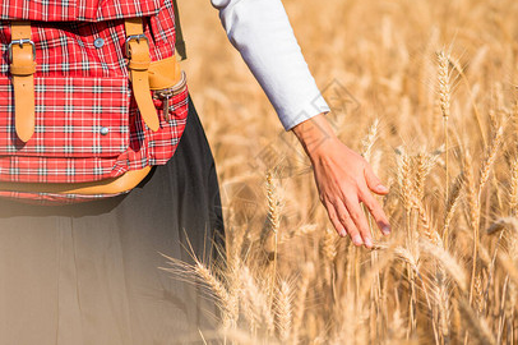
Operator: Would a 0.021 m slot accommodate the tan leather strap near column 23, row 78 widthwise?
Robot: Nope
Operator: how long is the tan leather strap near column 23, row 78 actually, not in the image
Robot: 0.19 m
